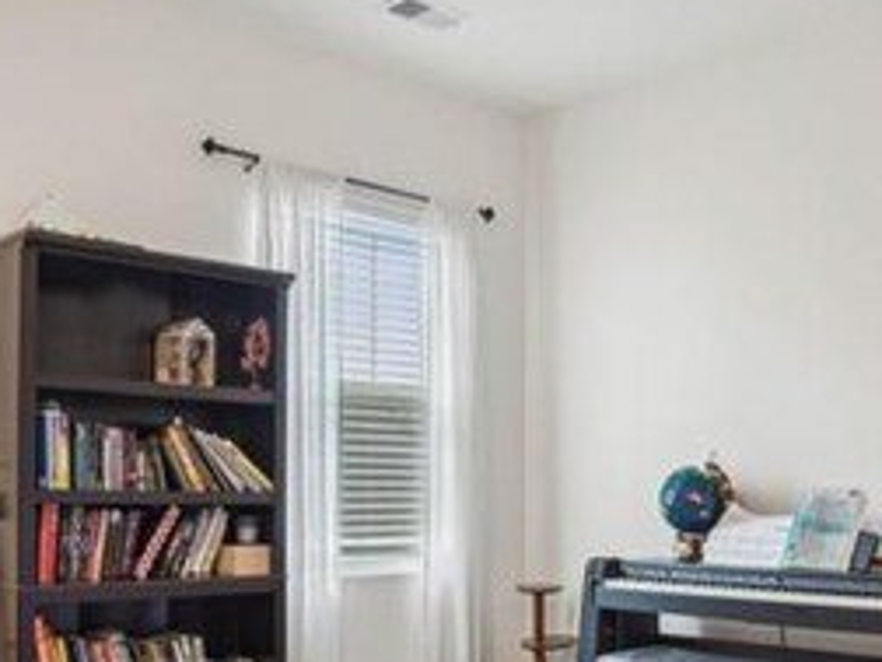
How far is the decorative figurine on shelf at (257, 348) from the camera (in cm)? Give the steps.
Edges: (261, 315), (253, 389)
True size ≈ 25.2 cm
Apparent size = √((261 − 253)² + (389 − 315)²) = 74 px
Focal length ≈ 1130 px
Depth = focal length × true size / apparent size = 1130 × 25.2 / 74 = 384.8 cm
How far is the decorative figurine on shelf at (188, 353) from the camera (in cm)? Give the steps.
Edges: (184, 318), (184, 387)
True size ≈ 22.6 cm
Apparent size = 387 − 318 = 69 px
Depth = focal length × true size / apparent size = 1130 × 22.6 / 69 = 370.1 cm
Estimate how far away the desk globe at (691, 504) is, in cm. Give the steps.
Edges: (694, 464), (694, 561)
True size ≈ 35.5 cm
Apparent size = 561 − 464 = 97 px
Depth = focal length × true size / apparent size = 1130 × 35.5 / 97 = 413.6 cm
